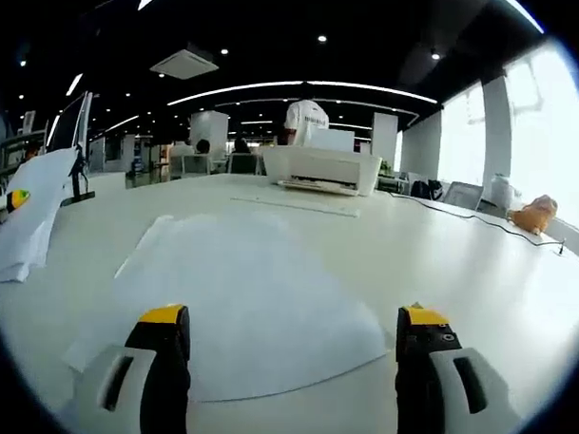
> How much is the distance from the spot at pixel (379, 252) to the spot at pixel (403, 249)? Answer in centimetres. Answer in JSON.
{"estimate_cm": 4.6}
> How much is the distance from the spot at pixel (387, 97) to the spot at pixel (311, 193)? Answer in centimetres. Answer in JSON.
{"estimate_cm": 495.9}
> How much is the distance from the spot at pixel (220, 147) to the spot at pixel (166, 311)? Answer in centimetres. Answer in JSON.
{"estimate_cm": 624.9}
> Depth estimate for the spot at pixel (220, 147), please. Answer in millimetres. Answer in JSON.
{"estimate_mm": 5582}
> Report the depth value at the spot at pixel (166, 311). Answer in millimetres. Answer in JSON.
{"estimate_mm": 84}
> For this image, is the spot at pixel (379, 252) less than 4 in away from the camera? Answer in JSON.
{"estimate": false}
